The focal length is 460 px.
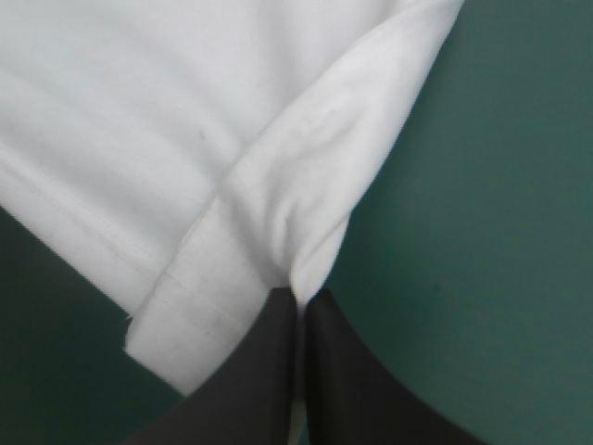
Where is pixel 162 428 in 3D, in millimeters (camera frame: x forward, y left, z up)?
(62, 18, -30)

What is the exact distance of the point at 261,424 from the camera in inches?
2.52

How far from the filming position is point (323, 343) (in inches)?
3.58

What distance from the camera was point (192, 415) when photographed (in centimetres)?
6.5

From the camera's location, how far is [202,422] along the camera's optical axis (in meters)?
0.064

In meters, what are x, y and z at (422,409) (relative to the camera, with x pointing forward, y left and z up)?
(0.070, -0.019, -0.031)

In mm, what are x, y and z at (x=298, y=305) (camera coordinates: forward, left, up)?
(110, -1, -25)

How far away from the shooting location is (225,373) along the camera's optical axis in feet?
0.260

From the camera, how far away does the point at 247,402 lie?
0.070 meters

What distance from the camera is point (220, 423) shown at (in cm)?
6.4

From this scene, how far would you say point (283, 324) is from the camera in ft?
0.320

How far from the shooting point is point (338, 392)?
7.4 cm
